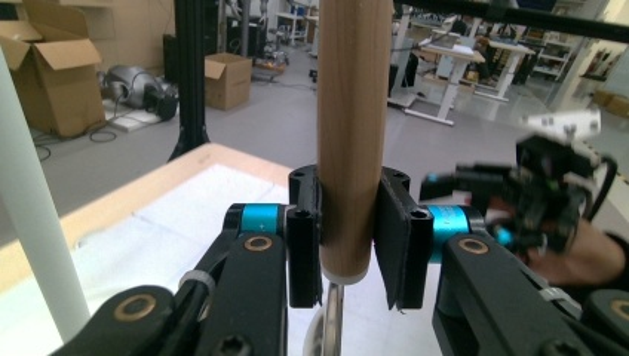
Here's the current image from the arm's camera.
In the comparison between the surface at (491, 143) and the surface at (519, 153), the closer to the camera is the surface at (519, 153).
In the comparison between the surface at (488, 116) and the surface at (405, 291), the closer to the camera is the surface at (405, 291).
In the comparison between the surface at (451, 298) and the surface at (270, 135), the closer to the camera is the surface at (451, 298).
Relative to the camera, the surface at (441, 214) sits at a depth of 8.2 cm.
